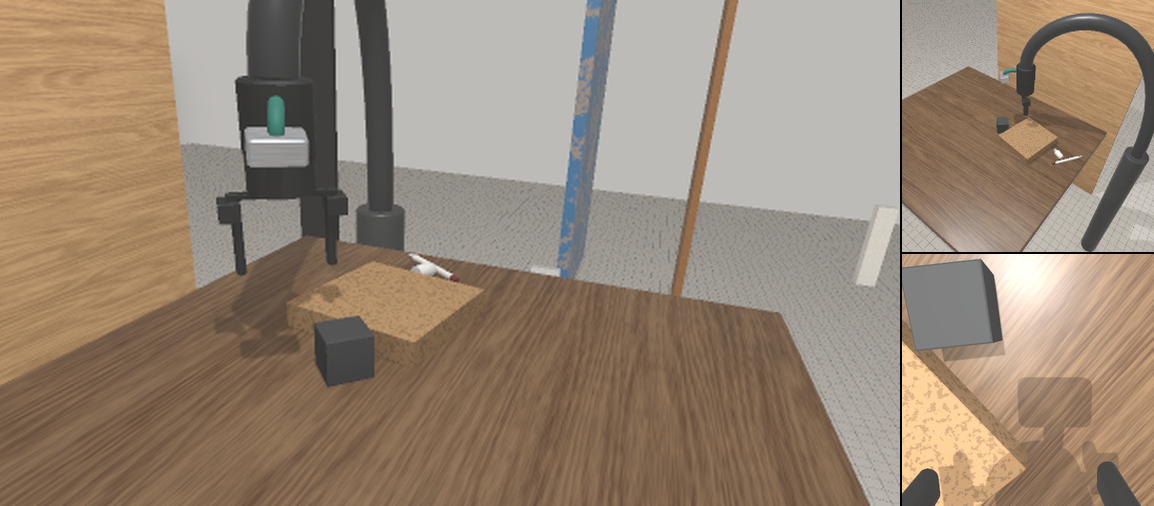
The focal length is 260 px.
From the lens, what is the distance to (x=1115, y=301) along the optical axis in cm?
19.2

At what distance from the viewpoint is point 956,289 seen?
0.151 meters

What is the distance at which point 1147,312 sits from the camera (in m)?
0.192

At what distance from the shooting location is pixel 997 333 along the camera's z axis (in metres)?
0.177

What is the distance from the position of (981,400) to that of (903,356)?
63mm

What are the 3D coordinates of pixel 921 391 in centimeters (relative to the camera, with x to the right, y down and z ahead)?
(-7.0, 0.8, 17.9)

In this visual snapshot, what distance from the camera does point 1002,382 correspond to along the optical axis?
20.6 centimetres

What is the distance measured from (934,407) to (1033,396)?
0.238ft

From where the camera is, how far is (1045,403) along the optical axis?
0.208 m

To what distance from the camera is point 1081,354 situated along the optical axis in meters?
0.200

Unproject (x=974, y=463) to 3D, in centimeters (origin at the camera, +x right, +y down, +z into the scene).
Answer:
(-3.8, 5.9, 18.7)

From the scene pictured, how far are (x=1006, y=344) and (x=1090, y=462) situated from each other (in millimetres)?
118

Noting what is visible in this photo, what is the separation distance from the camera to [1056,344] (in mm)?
199

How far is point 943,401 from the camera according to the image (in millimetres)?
179

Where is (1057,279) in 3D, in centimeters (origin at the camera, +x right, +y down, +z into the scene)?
(2.2, -7.2, 19.1)
